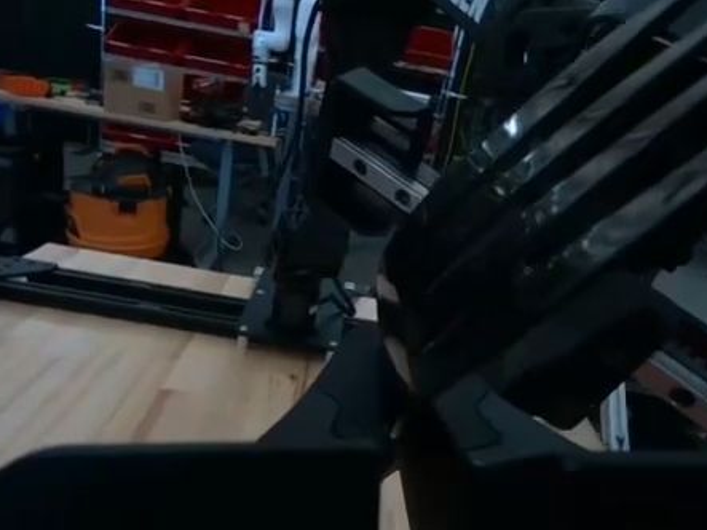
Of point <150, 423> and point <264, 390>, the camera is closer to point <150, 423>.
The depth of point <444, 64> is 363.9 cm.
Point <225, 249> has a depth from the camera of 298.0 cm.
